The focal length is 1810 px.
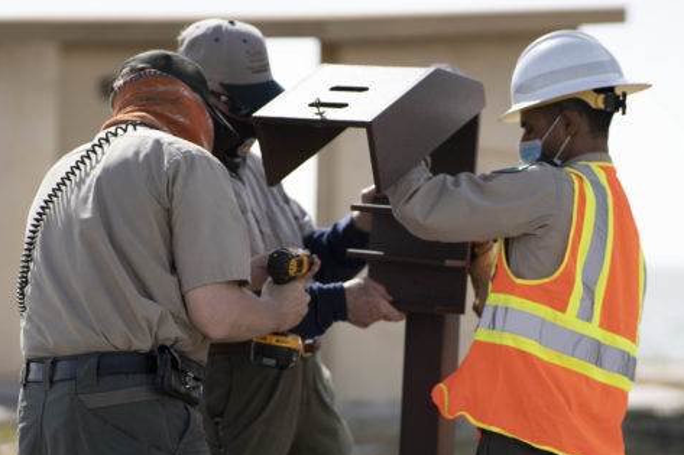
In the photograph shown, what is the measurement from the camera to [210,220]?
4.51 m

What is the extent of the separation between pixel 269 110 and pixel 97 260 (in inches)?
43.7

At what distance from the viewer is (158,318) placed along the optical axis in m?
4.45

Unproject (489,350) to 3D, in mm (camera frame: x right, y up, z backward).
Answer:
(412, -343, -5065)

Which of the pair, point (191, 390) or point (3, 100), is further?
point (3, 100)

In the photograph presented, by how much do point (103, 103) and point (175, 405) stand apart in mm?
16345

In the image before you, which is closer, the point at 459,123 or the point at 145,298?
the point at 145,298

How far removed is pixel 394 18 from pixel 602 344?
43.6 feet

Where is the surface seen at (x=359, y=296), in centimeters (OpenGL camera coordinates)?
(6, -24, -627)

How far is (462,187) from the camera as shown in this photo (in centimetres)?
504

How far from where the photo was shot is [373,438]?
15885 mm

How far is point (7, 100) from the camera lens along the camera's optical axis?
20985 millimetres

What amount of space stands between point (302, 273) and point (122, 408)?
1118 millimetres

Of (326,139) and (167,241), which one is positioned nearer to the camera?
(167,241)

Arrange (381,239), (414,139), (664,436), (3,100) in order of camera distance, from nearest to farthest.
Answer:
(414,139) < (381,239) < (664,436) < (3,100)

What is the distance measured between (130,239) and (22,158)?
54.9ft

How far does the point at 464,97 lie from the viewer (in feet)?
19.8

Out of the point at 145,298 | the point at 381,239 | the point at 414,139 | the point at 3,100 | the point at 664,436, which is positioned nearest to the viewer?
the point at 145,298

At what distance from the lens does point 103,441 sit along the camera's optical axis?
4.27 metres

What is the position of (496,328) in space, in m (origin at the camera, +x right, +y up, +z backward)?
(0.43, -0.28, -5.05)

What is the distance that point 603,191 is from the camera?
5.15 meters

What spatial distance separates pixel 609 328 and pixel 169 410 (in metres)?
1.30

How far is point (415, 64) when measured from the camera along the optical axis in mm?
18743
